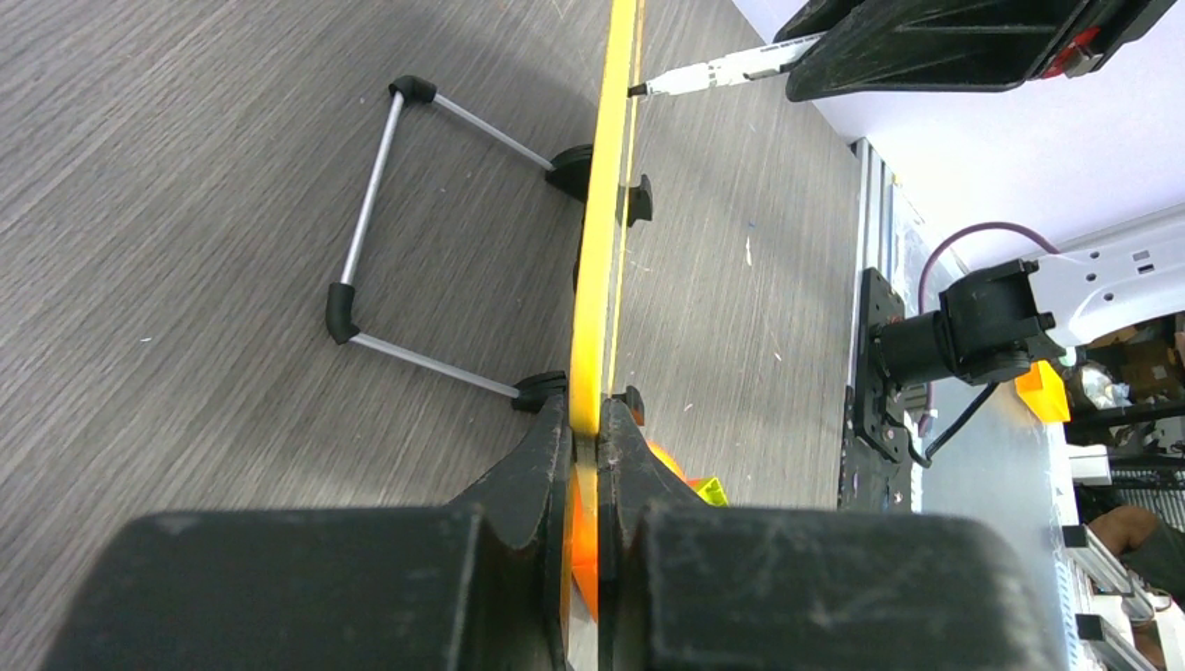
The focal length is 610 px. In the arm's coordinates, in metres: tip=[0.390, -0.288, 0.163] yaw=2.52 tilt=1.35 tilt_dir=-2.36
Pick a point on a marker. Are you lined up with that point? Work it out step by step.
Marker: pixel (746, 66)
Spot straight below the gripper: (379, 491)
Gap right in the image ≈ 0.044 m
Gap up in the image ≈ 0.119 m
Image right, in the arm's axes = (cos(yaw), sin(yaw)) = (cos(2.52), sin(2.52)) = (-0.813, 0.582)
Image up, in the arm's axes = (-sin(yaw), cos(yaw)) = (-0.582, -0.813)
Move = gap right * image right + gap up * image up = 0.044 * (-0.813, 0.582) + 0.119 * (-0.582, -0.813) = (-0.105, -0.071) m
Goal = tip + move = (0.390, -0.288) + (-0.105, -0.071) = (0.285, -0.359) m
Distance to move = sqrt((-0.105)^2 + (-0.071)^2) = 0.127 m
Lined up (within 0.02 m)? 0.127 >= 0.02, so no
